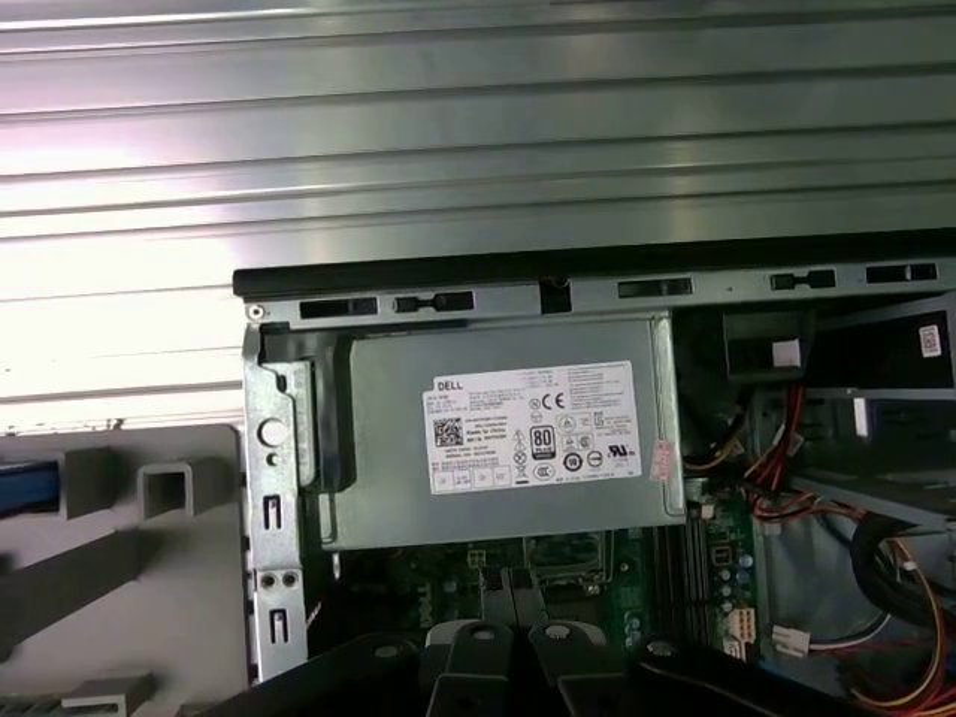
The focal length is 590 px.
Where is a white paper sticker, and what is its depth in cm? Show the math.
Pixel: (559, 424)
Edge pixels: (425, 437), (635, 418)
Span in the image = sqrt((635 - 425)**2 + (437 - 418)**2) = 211 px
True span ~ 7.7 cm
Depth = focal length * true span / span in the image = 590 * 7.7 / 211 = 21.5 cm
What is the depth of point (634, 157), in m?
0.39
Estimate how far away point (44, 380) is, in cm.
36.9
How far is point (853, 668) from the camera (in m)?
0.36
